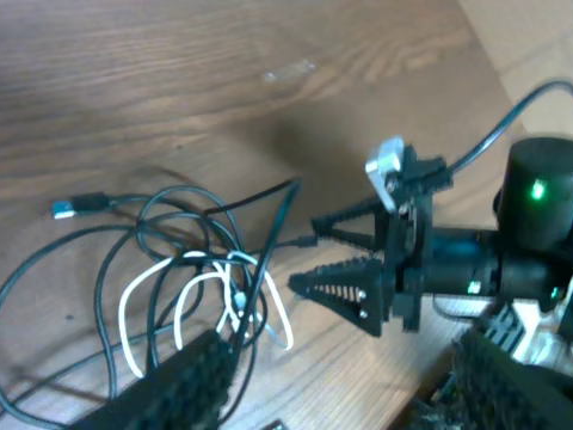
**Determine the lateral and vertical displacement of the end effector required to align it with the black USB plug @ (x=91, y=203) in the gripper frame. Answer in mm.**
left 209 mm; down 59 mm

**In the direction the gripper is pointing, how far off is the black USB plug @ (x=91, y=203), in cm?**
about 21.9 cm

